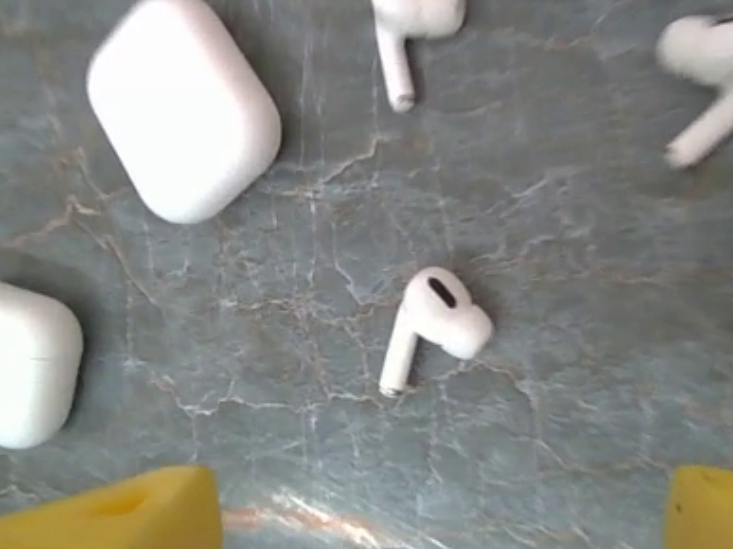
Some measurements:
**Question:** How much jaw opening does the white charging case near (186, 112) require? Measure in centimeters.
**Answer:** 4.4 centimeters

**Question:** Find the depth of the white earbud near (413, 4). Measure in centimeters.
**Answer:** 17.2 centimeters

